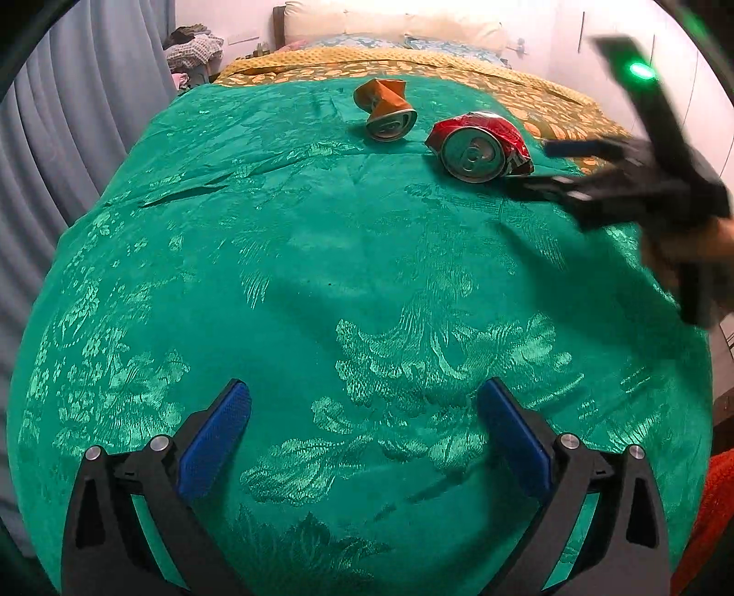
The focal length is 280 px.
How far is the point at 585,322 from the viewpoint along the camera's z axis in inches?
5.09

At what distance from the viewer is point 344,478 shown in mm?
89

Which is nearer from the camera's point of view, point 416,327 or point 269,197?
point 416,327

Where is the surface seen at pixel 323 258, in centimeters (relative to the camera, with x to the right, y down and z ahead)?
(-2.4, -2.7, 15.3)

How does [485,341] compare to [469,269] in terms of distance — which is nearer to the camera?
[485,341]

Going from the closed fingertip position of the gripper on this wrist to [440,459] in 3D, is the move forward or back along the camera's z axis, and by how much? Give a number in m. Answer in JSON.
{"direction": "back", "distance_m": 0.038}

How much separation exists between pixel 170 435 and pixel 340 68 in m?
0.904

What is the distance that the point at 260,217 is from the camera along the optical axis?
17.6cm

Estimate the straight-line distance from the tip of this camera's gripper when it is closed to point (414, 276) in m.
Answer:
0.059

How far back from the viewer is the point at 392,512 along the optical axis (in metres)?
0.081

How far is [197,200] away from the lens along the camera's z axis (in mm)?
194

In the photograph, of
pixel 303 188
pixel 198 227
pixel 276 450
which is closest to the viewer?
pixel 276 450

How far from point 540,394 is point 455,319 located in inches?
2.17

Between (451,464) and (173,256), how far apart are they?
0.656ft

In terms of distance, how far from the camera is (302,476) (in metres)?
0.089

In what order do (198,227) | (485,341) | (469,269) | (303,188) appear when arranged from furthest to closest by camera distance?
(303,188) > (198,227) > (469,269) > (485,341)

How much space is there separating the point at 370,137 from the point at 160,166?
0.261 m

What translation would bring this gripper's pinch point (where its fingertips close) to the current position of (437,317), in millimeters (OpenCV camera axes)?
(34, -30, 0)

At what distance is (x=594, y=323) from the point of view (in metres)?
0.129

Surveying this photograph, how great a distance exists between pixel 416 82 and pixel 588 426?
61.3 cm

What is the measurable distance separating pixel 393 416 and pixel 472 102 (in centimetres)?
50.7

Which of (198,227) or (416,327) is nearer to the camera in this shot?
(416,327)

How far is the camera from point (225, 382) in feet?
0.361

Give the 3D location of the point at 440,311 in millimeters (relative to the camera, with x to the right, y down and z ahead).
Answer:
(36, 2, 133)

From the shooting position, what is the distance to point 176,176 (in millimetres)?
221

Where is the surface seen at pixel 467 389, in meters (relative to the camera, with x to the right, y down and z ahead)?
(0.042, 0.035, 0.110)

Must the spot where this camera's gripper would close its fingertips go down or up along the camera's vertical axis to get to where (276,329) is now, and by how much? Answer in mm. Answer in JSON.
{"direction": "up", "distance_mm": 24}
